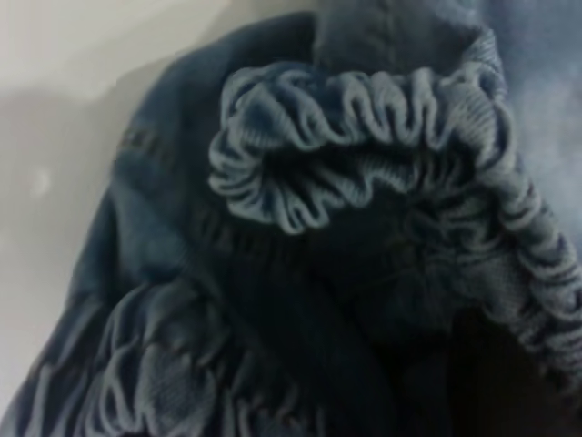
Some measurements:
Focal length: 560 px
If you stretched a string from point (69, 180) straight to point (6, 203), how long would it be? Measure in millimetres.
24 mm
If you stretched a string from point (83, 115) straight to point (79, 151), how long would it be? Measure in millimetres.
15 mm
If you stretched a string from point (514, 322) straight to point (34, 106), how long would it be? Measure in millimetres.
191 mm
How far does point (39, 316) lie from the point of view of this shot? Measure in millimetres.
217 mm
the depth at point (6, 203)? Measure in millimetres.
213 mm
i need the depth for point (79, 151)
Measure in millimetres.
224 mm
